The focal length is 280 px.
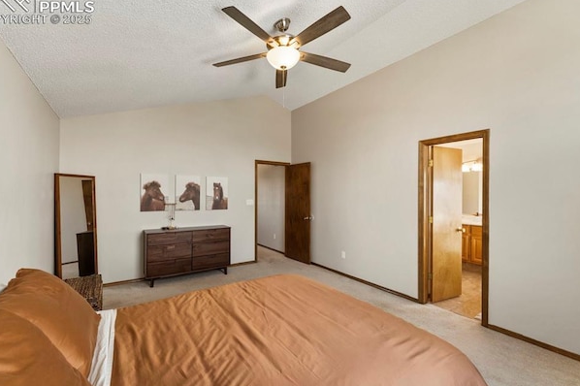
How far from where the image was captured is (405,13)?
2.94 metres

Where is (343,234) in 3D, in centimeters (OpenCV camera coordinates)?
(90, 70, 471)

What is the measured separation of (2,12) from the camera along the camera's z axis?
147 centimetres

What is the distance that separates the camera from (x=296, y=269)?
5.12 metres

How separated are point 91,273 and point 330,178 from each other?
3.91m

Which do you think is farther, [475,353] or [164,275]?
[164,275]

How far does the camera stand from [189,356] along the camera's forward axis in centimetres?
128

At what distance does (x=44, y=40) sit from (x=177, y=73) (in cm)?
132

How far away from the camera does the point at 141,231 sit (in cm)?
436

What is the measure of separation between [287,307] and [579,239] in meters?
2.55

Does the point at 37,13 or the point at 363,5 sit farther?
the point at 363,5

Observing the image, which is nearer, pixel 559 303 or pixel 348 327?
pixel 348 327

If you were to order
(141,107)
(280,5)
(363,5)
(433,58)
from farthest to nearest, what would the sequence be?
1. (141,107)
2. (433,58)
3. (363,5)
4. (280,5)

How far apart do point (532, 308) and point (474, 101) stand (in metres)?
2.13

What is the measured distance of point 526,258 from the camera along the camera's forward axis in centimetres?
270

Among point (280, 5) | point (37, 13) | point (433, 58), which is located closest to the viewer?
point (37, 13)

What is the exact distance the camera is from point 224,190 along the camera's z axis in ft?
16.8

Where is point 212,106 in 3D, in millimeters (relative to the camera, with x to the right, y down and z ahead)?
(-1403, -1569, 5031)

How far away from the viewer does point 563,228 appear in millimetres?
2488

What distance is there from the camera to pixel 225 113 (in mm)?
5172

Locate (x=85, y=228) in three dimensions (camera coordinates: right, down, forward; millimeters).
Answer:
(-2759, 478, 3683)

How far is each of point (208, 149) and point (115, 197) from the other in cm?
165

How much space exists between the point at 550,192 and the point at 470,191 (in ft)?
12.4
